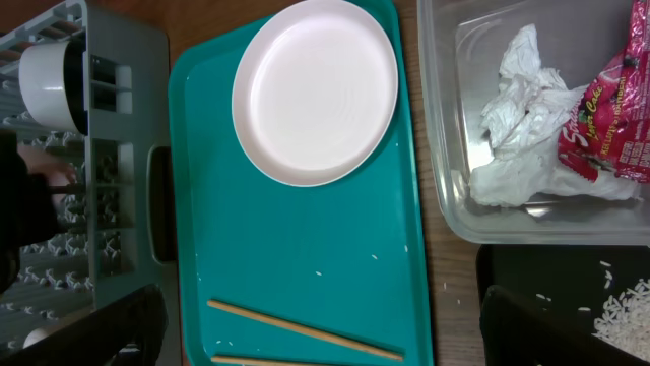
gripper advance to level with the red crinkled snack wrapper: 0.123 metres
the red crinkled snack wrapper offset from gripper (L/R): Right: 0.173 metres
